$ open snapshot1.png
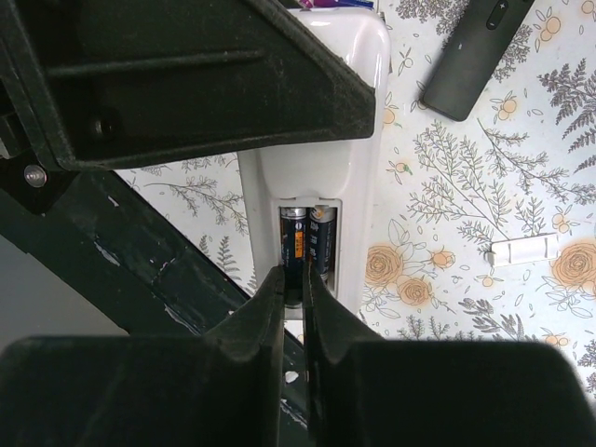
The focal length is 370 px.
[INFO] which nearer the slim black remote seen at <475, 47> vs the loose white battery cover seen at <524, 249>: the slim black remote
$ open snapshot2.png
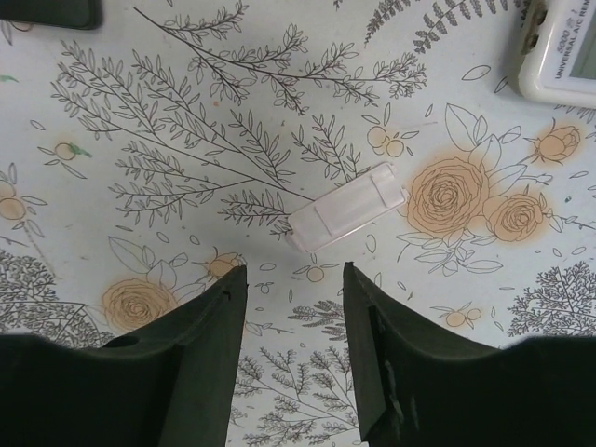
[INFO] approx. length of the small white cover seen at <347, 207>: 5.8 cm
